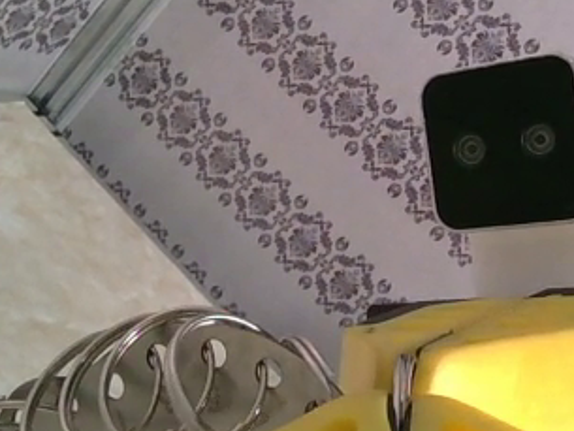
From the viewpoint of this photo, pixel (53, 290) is 0.565 metres away.
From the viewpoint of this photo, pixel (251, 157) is 0.767 metres away.
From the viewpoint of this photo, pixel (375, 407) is 0.087 metres away.
